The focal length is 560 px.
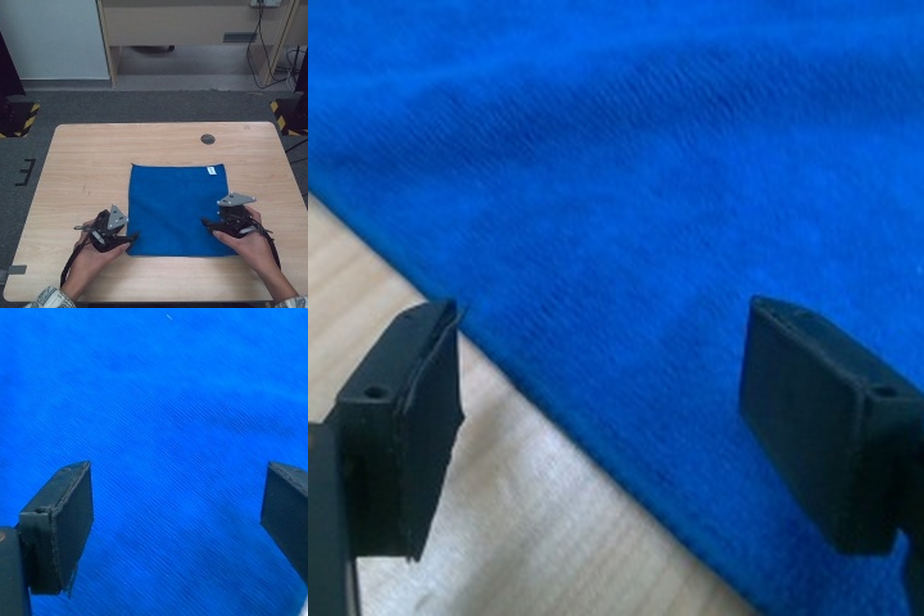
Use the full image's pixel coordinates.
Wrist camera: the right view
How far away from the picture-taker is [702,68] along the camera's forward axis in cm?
16.0

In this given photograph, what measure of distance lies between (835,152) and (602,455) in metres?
0.095

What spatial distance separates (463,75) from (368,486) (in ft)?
0.423

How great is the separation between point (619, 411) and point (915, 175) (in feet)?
0.295

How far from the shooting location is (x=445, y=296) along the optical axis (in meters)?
0.123

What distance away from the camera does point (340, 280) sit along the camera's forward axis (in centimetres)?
13.3

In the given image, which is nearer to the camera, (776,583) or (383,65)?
(776,583)

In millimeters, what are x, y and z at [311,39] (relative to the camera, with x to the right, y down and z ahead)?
(-100, -89, 172)

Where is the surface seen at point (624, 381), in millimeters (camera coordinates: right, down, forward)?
(2, 16, 121)

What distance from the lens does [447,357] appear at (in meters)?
0.087

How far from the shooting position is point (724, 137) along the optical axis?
15.0cm

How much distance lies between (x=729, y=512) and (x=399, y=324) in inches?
2.80

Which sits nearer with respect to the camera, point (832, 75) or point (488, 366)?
point (488, 366)

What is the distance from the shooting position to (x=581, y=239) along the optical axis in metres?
0.125

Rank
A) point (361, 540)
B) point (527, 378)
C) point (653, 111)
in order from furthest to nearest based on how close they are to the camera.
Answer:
point (653, 111) → point (527, 378) → point (361, 540)

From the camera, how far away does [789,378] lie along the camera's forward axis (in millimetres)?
87

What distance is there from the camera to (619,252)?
0.400 feet
